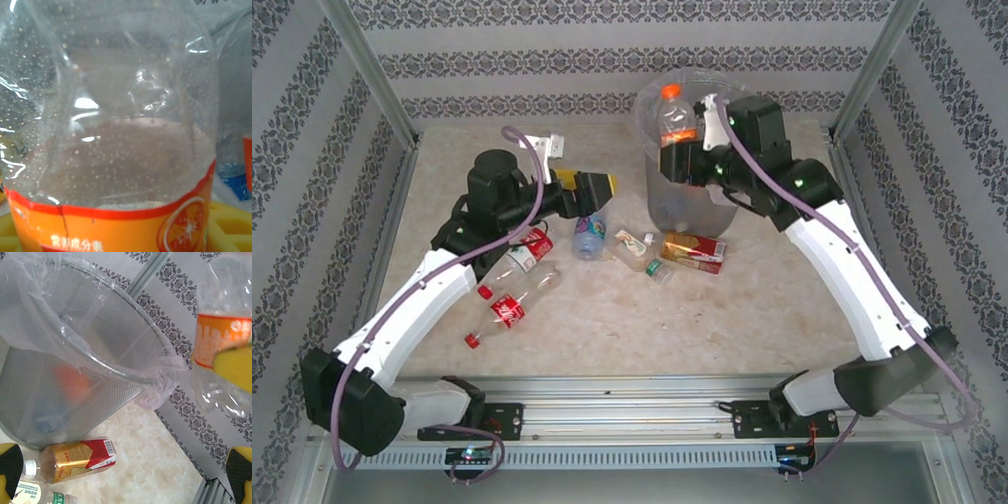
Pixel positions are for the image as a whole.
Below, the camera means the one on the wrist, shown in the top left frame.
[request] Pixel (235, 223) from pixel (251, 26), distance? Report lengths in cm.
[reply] 26.0 centimetres
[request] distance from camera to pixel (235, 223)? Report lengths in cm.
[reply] 7.0 centimetres
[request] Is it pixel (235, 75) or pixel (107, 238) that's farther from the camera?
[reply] pixel (235, 75)
